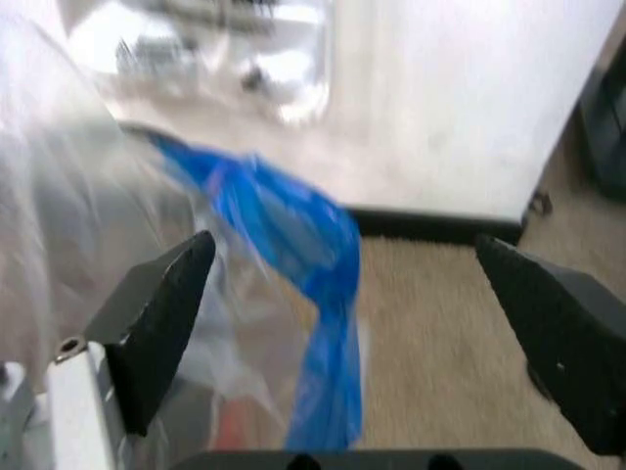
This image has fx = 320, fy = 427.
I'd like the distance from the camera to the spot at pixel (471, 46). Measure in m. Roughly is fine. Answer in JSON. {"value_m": 0.40}
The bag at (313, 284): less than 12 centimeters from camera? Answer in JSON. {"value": false}
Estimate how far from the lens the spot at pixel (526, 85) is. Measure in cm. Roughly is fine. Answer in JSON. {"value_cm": 42}
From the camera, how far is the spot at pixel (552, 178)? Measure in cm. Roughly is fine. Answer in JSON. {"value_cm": 69}
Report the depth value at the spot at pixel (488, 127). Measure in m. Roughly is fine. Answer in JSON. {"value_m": 0.45}
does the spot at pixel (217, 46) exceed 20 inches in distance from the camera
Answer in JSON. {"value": false}
